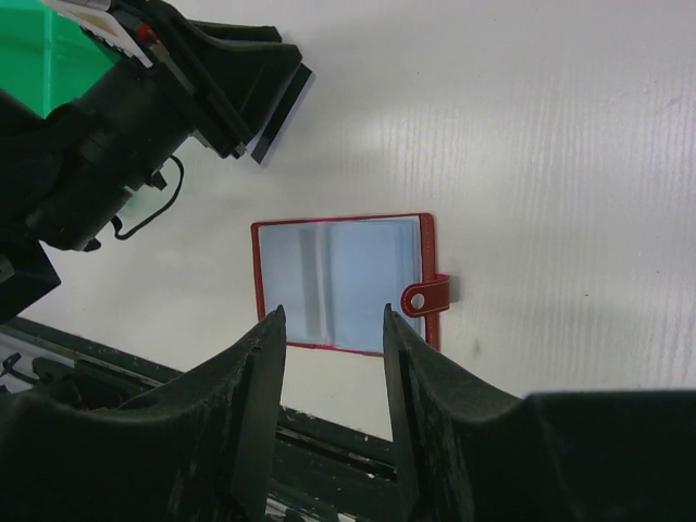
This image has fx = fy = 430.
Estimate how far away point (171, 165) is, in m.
0.406
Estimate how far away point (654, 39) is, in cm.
21.9
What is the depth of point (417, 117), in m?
0.285
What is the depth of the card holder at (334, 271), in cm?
32.6
